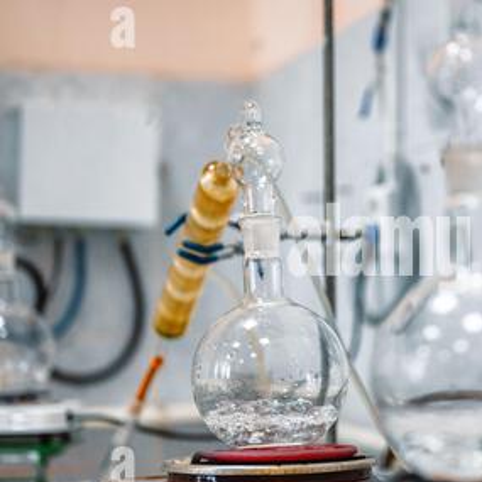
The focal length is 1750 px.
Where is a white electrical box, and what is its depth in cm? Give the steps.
Location: (88, 164)
Opposite edges: (21, 154), (158, 175)
Size in pixels = √((158 − 21)² + (175 − 154)²) = 139 px
Real size ≈ 28.5 cm
Distance = focal length × real size / size in pixels = 1750 × 28.5 / 139 = 358.8 cm
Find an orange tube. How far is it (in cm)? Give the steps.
Location: (202, 234)
Opposite edges: (164, 337), (225, 164)
Size in pixels = √((225 − 164)² + (337 − 164)²) = 183 px
Real size ≈ 16.5 cm
Distance = focal length × real size / size in pixels = 1750 × 16.5 / 183 = 157.8 cm
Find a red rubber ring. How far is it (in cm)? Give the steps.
Location: (276, 455)
Opposite edges: (193, 459), (357, 450)
Size in pixels = √((357 − 193)² + (459 − 450)²) = 164 px
Real size ≈ 12.8 cm
Distance = focal length × real size / size in pixels = 1750 × 12.8 / 164 = 136.6 cm
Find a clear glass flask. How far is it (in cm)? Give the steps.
Location: (268, 330)
Opposite edges: (251, 104), (274, 442)
Size in pixels = √((274 − 251)² + (442 − 104)²) = 339 px
Real size ≈ 27.6 cm
Distance = focal length × real size / size in pixels = 1750 × 27.6 / 339 = 142.5 cm
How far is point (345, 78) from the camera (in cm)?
303.8
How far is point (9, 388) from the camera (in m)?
2.704
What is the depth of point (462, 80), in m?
2.339
